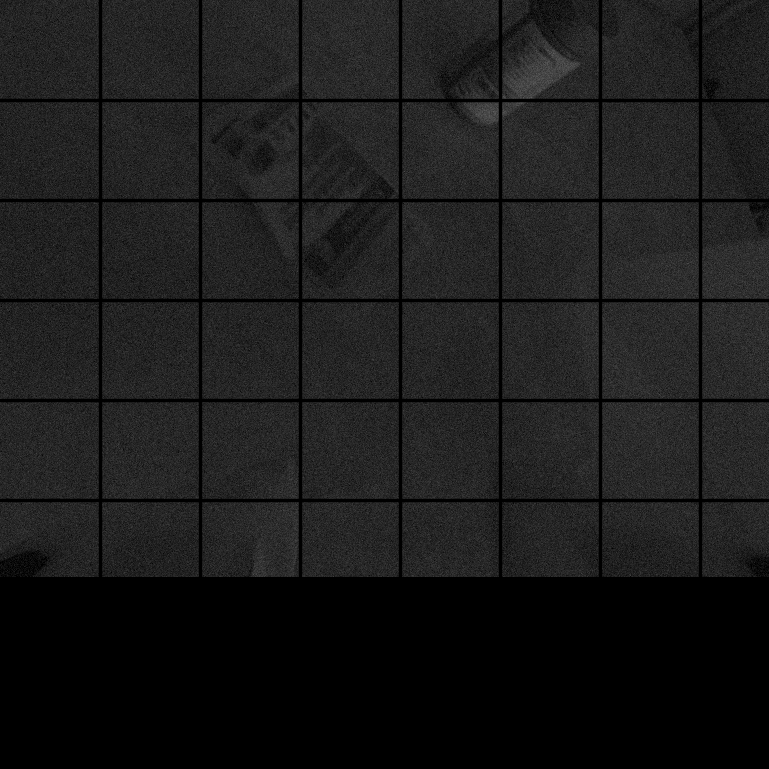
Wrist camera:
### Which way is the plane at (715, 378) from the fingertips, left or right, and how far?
Just about 13.4 centimeters to the right.

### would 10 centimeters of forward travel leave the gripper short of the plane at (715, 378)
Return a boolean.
True

